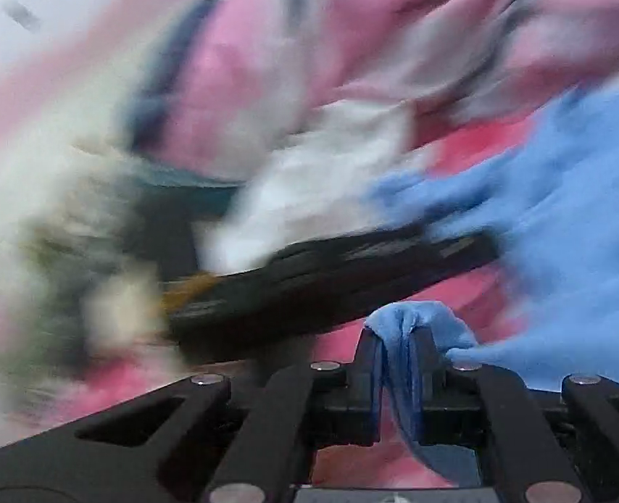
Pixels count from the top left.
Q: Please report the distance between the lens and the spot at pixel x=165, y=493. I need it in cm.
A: ~5.9 centimetres
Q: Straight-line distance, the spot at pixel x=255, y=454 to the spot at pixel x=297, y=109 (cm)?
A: ~56.4 centimetres
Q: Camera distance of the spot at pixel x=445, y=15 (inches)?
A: ~18.6 inches
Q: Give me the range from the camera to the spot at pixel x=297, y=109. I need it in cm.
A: ~60.0 centimetres
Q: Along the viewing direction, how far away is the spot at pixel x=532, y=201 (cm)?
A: ~33.8 centimetres
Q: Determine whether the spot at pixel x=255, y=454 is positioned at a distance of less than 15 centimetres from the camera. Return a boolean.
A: True
